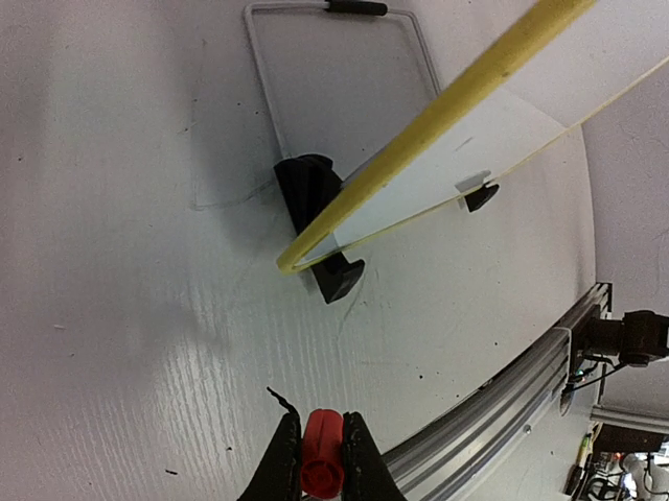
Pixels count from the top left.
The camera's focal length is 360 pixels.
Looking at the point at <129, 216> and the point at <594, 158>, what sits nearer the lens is the point at <129, 216>.
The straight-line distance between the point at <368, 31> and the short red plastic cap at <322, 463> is ten inches.
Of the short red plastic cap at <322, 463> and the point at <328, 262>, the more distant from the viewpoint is the point at <328, 262>.
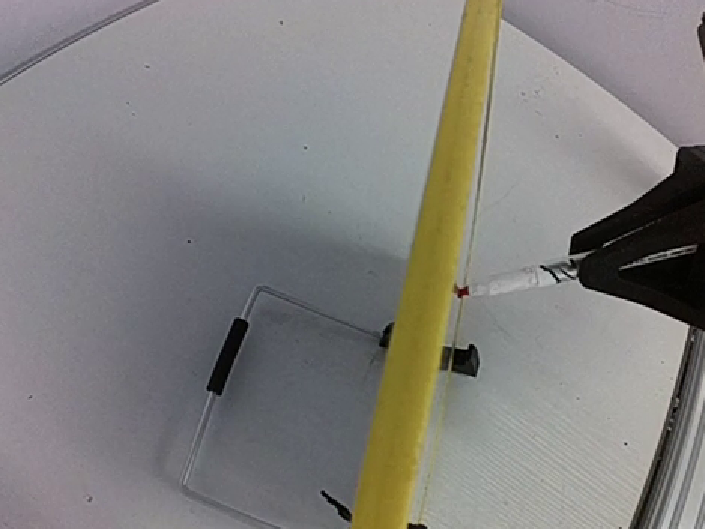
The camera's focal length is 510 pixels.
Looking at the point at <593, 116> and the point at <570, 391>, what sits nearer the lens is the point at <570, 391>.
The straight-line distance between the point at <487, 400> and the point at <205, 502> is eight inches.
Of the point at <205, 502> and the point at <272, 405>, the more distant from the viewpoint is the point at <272, 405>.
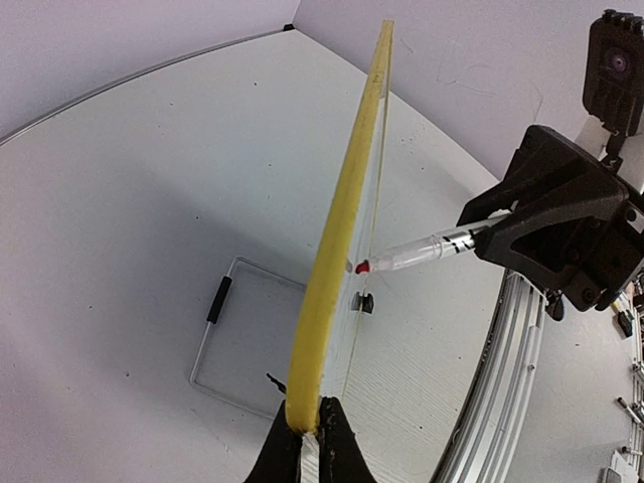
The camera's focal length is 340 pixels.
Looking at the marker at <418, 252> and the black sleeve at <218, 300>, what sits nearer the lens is the marker.
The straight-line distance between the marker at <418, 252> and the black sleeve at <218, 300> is eleven inches.
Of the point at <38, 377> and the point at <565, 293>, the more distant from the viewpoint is the point at <38, 377>.
